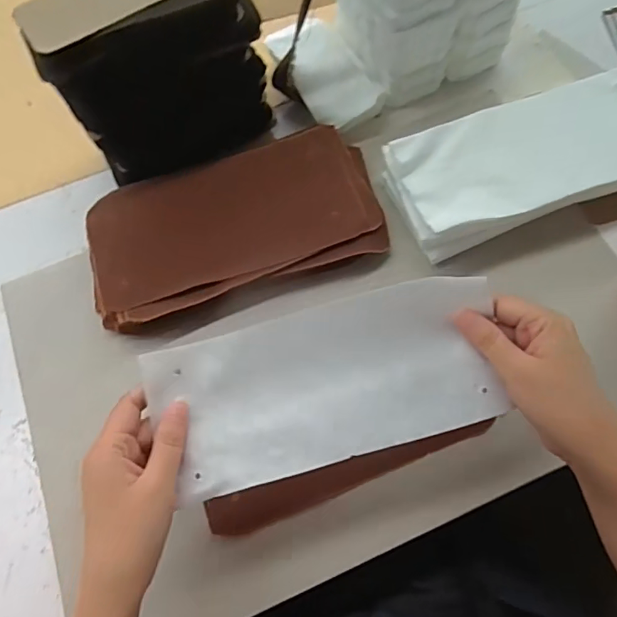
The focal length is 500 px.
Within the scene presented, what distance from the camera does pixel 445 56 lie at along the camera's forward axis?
52.3cm

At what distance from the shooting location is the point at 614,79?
1.571ft

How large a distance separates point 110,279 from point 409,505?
12.84 inches

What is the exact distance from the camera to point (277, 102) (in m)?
0.559

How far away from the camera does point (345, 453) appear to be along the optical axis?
339mm

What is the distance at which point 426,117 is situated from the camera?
0.545 m

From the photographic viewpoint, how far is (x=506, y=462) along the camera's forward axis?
1.345ft

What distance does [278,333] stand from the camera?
37.4cm

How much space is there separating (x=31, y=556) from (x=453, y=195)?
0.465 m

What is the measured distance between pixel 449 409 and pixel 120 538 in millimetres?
227

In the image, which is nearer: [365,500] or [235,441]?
[235,441]

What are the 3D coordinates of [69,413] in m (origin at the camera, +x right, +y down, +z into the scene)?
(-0.212, 0.093, 0.444)

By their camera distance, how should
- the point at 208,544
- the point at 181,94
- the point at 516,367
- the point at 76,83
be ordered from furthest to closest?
the point at 181,94
the point at 76,83
the point at 208,544
the point at 516,367

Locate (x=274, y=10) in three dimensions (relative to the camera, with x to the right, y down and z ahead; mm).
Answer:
(-42, -365, 614)

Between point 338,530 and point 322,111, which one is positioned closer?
point 338,530

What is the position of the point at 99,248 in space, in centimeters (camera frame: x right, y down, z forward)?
(-19.9, -5.7, 47.6)

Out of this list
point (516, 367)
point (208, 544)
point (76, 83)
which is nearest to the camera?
point (516, 367)

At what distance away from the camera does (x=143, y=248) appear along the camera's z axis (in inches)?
18.74

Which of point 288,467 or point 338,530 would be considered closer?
point 288,467

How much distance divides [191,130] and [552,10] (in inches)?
17.29

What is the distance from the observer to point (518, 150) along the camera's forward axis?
0.464 meters

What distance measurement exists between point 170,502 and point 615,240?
0.453 meters

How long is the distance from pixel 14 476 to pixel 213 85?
1.312ft
